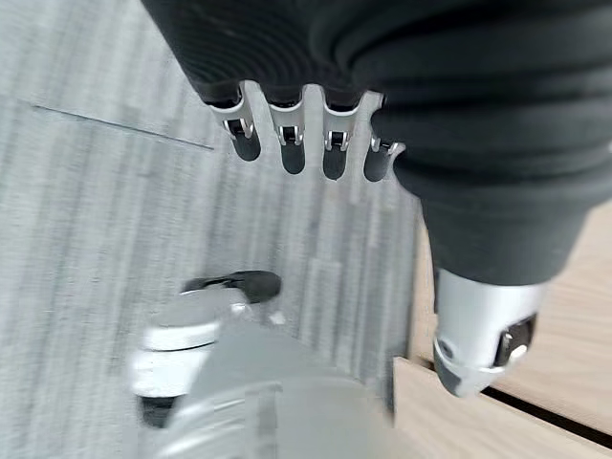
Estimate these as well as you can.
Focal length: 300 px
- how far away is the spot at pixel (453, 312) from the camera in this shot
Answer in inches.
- 3.1 inches
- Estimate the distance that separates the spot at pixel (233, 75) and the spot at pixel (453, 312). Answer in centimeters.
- 8.7 centimeters
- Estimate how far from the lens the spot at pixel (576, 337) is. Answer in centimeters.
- 39.6 centimeters
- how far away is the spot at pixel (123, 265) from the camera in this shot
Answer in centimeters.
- 53.8 centimeters
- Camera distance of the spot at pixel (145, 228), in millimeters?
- 554 millimeters
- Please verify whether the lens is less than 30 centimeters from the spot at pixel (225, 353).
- Yes
